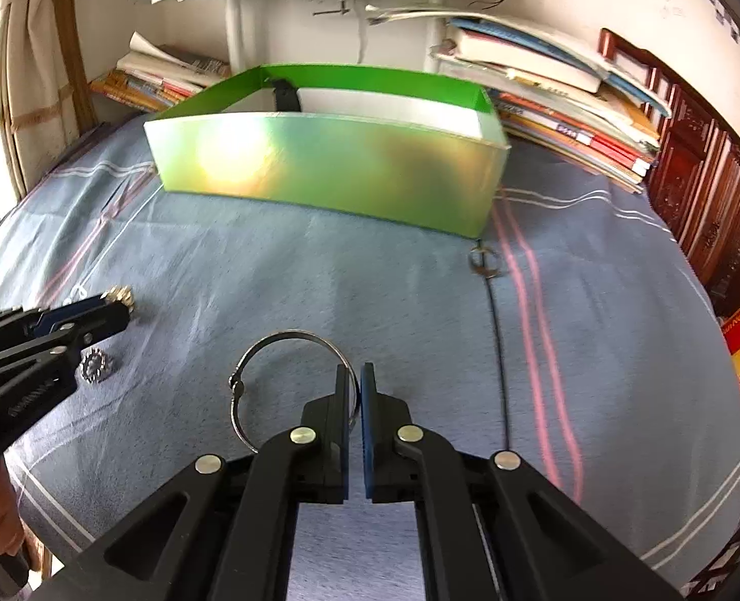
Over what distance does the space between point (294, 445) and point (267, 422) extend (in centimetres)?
6.2

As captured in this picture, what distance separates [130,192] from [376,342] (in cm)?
28.7

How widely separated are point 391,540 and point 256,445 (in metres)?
0.070

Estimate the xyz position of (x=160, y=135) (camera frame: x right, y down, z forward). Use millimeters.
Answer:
(-166, -132, 181)

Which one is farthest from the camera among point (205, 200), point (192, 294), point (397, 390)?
point (205, 200)

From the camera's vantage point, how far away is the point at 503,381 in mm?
144

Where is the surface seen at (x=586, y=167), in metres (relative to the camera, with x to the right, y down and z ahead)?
(0.283, -0.170, 0.307)

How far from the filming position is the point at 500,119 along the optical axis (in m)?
0.313

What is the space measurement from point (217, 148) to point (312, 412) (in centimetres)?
19.7

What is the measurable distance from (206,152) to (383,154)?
0.440ft

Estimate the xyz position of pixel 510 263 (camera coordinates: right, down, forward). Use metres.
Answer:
(0.094, -0.024, 0.193)

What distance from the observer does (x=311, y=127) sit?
165mm

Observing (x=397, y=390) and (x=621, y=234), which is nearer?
(x=397, y=390)

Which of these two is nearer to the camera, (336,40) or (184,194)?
(184,194)

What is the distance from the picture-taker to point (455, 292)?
0.177 m

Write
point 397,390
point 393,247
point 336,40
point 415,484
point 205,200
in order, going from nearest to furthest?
point 415,484
point 397,390
point 393,247
point 205,200
point 336,40

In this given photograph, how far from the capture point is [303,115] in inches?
6.31

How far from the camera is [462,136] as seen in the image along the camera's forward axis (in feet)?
0.498

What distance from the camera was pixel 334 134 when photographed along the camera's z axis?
6.59 inches

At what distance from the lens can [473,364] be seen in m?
0.149

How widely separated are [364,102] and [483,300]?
0.281 metres

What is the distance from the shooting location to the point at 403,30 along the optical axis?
0.390 meters

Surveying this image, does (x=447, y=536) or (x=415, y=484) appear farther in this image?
(x=415, y=484)
